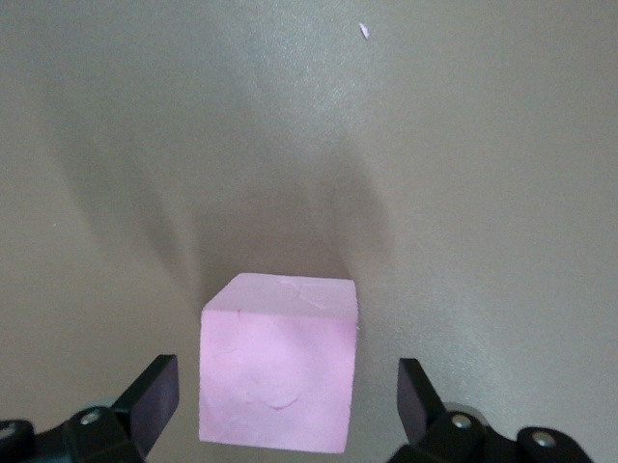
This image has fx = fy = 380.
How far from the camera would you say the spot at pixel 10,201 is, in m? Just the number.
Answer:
0.212
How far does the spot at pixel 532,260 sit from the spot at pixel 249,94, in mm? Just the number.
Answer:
173
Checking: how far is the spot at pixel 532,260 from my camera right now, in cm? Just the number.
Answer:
19.7
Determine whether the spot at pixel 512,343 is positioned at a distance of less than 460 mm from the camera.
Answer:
Yes
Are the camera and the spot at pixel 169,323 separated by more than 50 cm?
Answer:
No
